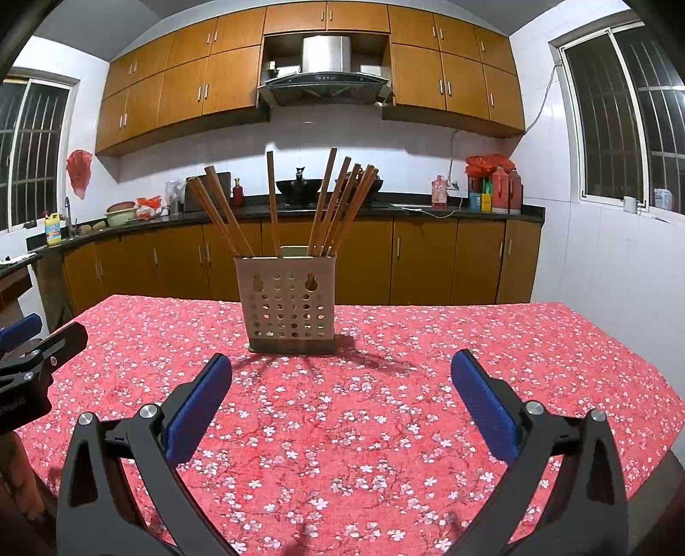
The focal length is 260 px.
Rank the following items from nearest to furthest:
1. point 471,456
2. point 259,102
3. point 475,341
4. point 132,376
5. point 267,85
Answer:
point 471,456
point 132,376
point 475,341
point 267,85
point 259,102

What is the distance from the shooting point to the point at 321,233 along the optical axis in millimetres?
312

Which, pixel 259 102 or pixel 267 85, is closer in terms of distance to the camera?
pixel 267 85

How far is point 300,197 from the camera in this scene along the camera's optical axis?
1624 mm

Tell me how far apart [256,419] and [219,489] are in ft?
0.313

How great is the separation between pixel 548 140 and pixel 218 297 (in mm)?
2575

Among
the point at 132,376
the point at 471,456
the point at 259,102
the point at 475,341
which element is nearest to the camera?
the point at 471,456

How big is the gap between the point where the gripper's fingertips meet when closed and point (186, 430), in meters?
0.084

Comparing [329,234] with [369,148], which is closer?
[329,234]

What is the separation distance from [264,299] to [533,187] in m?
2.126

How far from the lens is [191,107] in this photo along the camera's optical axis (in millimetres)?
1366

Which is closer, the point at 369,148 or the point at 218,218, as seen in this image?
the point at 218,218

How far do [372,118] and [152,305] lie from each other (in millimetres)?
1984

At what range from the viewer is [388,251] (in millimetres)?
1532

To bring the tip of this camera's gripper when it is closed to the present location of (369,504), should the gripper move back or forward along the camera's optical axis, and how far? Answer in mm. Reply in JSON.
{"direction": "forward", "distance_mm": 22}

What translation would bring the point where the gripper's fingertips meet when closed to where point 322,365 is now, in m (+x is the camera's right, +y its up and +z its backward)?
(-0.027, -0.082, -0.213)

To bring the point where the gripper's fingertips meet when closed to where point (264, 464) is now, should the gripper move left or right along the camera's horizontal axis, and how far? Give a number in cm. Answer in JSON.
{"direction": "left", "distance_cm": 7.0}

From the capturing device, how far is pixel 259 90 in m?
1.387

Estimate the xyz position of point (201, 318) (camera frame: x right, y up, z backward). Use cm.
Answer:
(-27.3, -7.9, -45.7)

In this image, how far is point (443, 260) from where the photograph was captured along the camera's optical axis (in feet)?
5.124

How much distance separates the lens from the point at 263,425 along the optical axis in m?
0.234

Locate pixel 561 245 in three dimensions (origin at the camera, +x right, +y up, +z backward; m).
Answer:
(1.492, 0.221, -1.327)

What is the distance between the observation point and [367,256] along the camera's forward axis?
1.535 metres

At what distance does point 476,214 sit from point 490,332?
1.316 metres

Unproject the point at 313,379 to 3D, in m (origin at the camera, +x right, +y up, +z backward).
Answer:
(-0.036, -0.128, -0.314)

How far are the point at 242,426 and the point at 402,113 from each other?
80.42 inches

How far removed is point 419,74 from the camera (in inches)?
54.24
